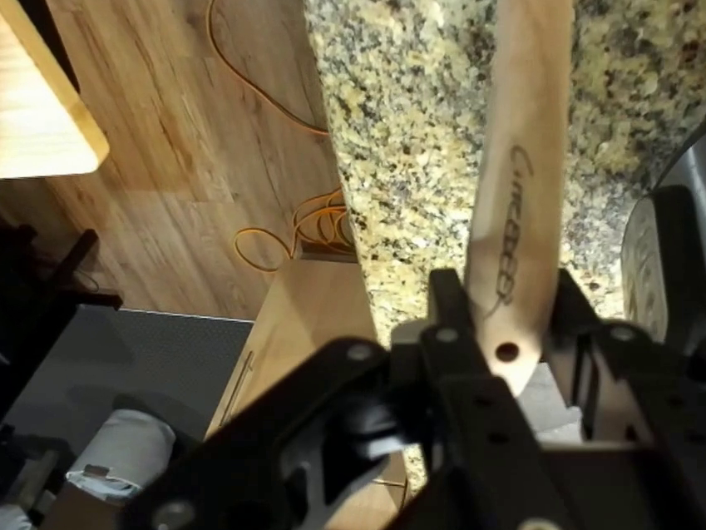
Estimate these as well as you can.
(1) Estimate how far from the lens the pale handle located at column 523, row 144 is. (Unit: centimetres)
Solution: 14.1
(2) At what distance from the camera does the spot at column 548, row 101 appear (centimetres)?
Solution: 14.1
(3) Tell me if the spot at column 453, row 16 is farther away than the spot at column 72, row 14.
Solution: no
(4) How far back from the lens is the spot at column 212, row 30 (centimetres)?
Solution: 140.4
(5) How far from the camera would you say the spot at column 144, row 434 is (centimetres)?
Solution: 311.4
(6) From where this photo was taken, how far away is the spot at column 3, row 473 (centimetres)?
Solution: 194.1
(7) What's the range from the camera to the spot at column 642, row 482 (centimetres)?
Solution: 8.7
